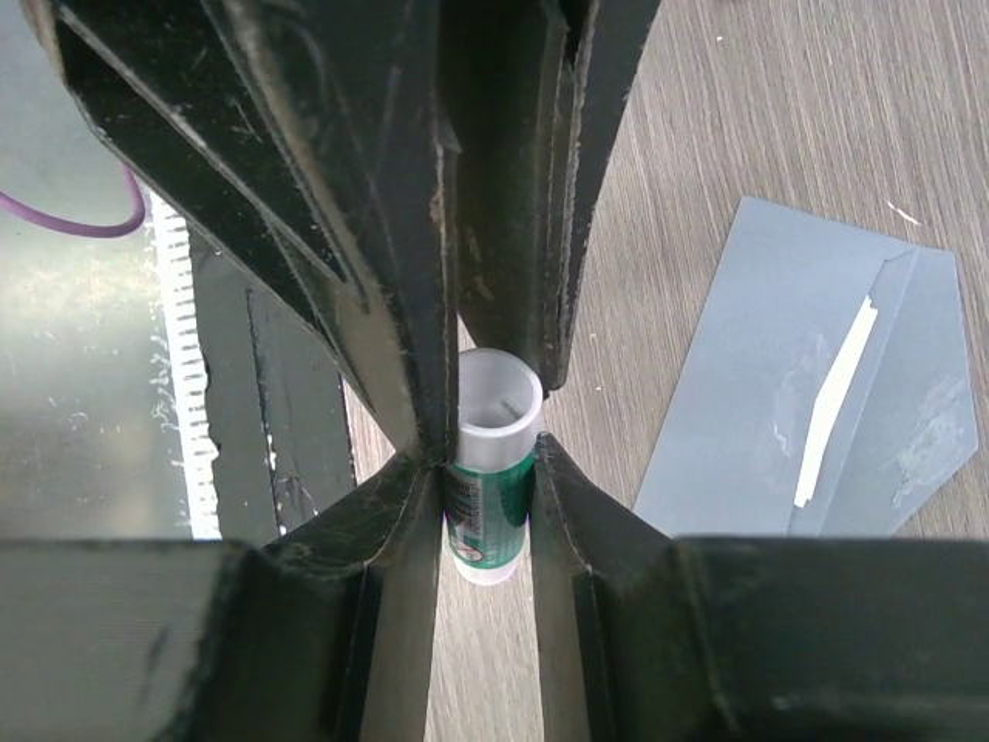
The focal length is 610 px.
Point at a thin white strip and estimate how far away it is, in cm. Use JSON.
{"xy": [832, 393], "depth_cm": 37.0}
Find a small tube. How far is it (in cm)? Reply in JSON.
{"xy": [489, 475], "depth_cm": 11.1}
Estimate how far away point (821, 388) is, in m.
0.371
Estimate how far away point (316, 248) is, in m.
0.077
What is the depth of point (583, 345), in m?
0.395
